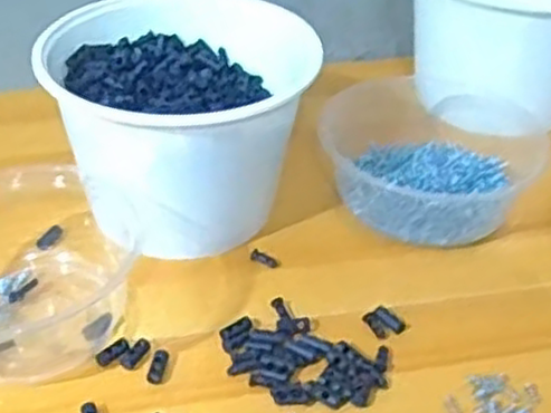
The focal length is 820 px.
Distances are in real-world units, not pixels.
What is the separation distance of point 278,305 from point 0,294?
156 mm

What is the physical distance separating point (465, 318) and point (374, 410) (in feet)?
0.273

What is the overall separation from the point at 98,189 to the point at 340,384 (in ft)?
0.571

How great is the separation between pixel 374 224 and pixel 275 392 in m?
0.140

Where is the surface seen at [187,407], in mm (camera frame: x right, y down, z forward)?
(-43, 99, 403)

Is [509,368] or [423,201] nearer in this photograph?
[509,368]

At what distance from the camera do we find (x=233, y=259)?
491 mm

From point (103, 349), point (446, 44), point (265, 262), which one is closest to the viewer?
point (103, 349)

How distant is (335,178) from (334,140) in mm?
52

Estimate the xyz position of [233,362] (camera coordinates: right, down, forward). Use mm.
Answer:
(-22, 81, 427)

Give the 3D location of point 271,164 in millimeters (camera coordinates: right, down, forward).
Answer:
(-3, -25, 482)

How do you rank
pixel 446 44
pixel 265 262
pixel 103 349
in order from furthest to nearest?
pixel 446 44
pixel 265 262
pixel 103 349

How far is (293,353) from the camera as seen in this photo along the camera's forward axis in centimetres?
43.3

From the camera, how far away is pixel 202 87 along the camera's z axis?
51.4 centimetres

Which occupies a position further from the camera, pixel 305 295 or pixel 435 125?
pixel 435 125

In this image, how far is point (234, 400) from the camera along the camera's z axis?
0.408 m

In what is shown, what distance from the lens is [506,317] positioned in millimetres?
458

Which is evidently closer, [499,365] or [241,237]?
[499,365]

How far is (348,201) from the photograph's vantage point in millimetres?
524

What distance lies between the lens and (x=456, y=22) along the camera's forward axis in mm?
564

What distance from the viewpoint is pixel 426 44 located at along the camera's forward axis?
606mm

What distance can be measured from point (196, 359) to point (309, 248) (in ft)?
0.352

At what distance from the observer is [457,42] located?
572 millimetres
